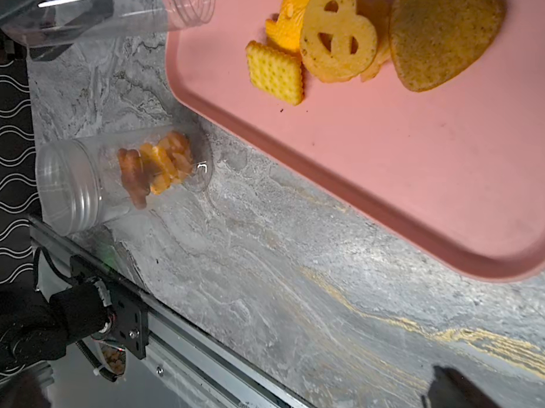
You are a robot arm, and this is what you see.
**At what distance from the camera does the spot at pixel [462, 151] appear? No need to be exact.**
212 millimetres

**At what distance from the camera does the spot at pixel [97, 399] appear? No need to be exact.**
621 millimetres

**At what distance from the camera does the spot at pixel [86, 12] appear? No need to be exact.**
198 millimetres

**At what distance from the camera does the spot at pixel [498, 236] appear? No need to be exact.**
211 millimetres

